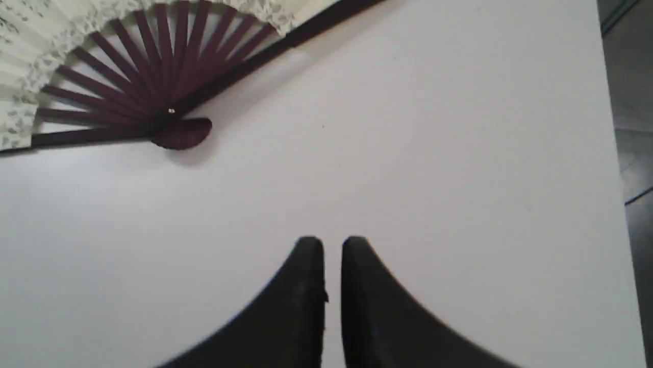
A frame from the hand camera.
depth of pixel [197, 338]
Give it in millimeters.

320 millimeters

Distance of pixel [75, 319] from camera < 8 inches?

No

